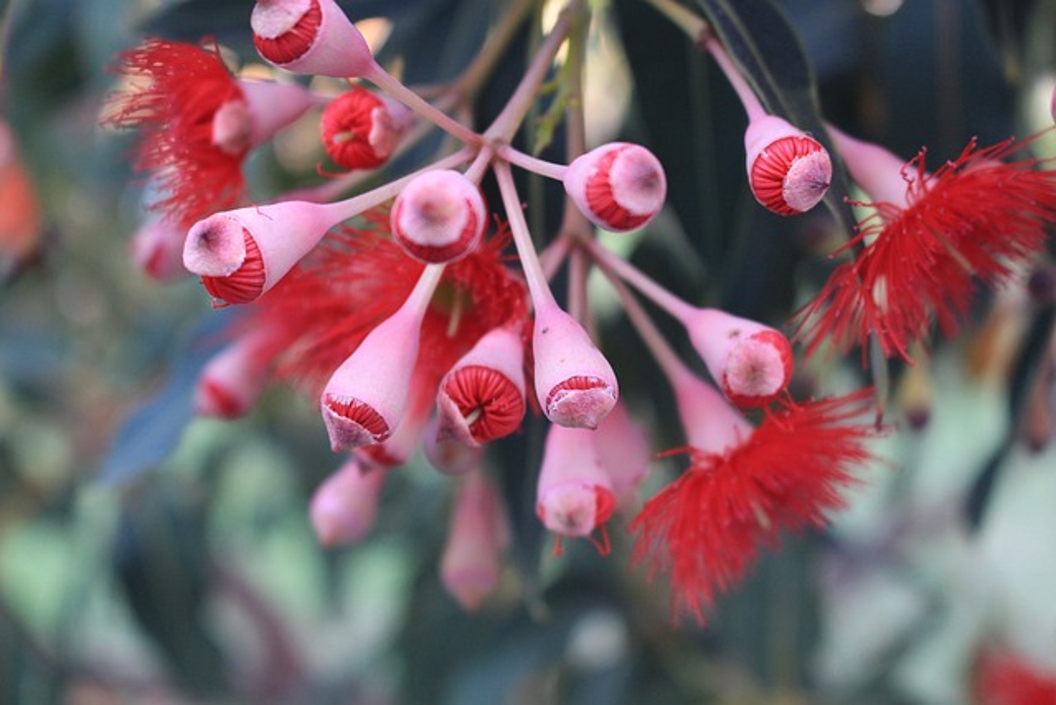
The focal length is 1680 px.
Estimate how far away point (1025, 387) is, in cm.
30.1
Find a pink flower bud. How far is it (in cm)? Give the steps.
Location: (378, 375)
Edges: (335, 451), (438, 266)
Size in pixels = √((438 − 335)² + (451 − 266)²) = 212 px
Physical size ≈ 2.6 cm
Depth = focal length × physical size ÷ size in pixels = 1680 × 2.6 ÷ 212 = 20.6 cm
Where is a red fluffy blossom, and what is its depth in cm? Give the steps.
Location: (377, 294)
Edges: (254, 314), (525, 288)
Size in pixels = √((525 − 254)² + (314 − 288)²) = 272 px
Physical size ≈ 3.9 cm
Depth = focal length × physical size ÷ size in pixels = 1680 × 3.9 ÷ 272 = 24.1 cm
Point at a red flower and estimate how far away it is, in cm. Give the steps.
Location: (934, 251)
Edges: (809, 350), (1037, 169)
Size in pixels = √((1037 − 809)² + (350 − 169)²) = 291 px
Physical size ≈ 3.9 cm
Depth = focal length × physical size ÷ size in pixels = 1680 × 3.9 ÷ 291 = 22.5 cm
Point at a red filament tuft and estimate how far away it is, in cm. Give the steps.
Location: (751, 497)
Edges: (650, 575), (870, 402)
Size in pixels = √((870 − 650)² + (575 − 402)²) = 280 px
Physical size ≈ 4.0 cm
Depth = focal length × physical size ÷ size in pixels = 1680 × 4.0 ÷ 280 = 24.0 cm
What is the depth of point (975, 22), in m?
0.303
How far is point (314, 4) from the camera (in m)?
0.209
